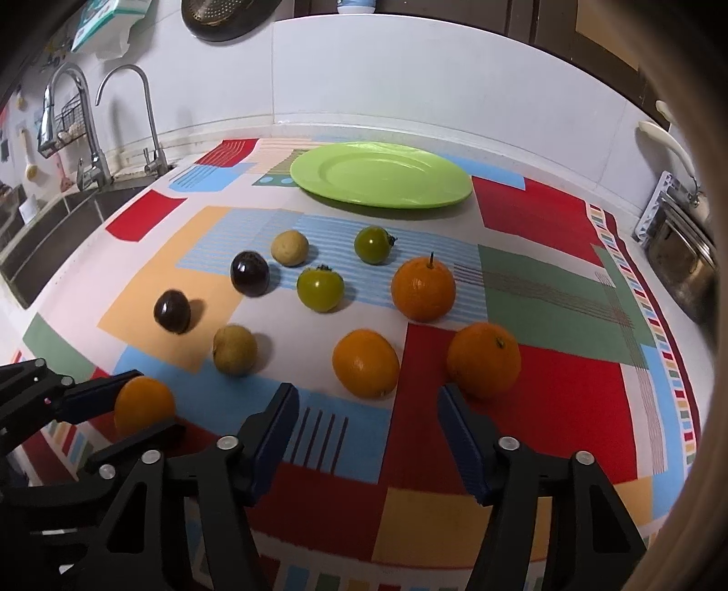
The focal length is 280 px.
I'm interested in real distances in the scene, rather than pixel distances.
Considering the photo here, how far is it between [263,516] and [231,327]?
96mm

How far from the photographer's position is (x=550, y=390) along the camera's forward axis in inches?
5.75

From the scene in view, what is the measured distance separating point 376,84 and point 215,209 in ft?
0.98

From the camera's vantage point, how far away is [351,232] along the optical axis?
236 mm

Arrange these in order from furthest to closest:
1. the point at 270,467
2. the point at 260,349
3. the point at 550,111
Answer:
the point at 550,111
the point at 260,349
the point at 270,467

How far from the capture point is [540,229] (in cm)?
28.2

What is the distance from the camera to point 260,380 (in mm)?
141

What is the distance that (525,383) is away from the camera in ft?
0.49

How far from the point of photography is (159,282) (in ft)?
0.60

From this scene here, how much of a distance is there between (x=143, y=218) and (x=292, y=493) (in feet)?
1.13

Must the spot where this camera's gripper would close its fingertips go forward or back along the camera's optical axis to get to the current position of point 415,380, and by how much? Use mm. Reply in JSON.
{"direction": "forward", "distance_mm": 19}

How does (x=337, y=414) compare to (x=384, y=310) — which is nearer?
(x=337, y=414)

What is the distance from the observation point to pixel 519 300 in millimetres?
197

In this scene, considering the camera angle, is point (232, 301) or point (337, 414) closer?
point (337, 414)

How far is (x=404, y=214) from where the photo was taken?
10.38 inches

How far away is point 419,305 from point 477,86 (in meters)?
0.38

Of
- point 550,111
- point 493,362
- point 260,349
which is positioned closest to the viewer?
point 493,362

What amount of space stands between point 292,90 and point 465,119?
11.11 inches

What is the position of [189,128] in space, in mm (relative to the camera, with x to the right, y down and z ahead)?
(-370, -380, 396)

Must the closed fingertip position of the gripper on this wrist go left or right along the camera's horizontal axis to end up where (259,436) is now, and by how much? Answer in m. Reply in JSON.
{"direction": "left", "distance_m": 0.034}

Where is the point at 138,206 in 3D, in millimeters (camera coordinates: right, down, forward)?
(-304, -140, 256)

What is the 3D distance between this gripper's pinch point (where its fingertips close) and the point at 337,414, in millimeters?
22

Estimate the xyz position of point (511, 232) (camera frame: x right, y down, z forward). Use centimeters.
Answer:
(15.4, -8.7, 26.5)

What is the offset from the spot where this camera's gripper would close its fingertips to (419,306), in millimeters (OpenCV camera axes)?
(28, -40, 30)

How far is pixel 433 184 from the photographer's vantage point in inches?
11.96

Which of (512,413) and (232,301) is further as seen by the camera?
(232,301)

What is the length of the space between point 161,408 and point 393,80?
0.47 meters
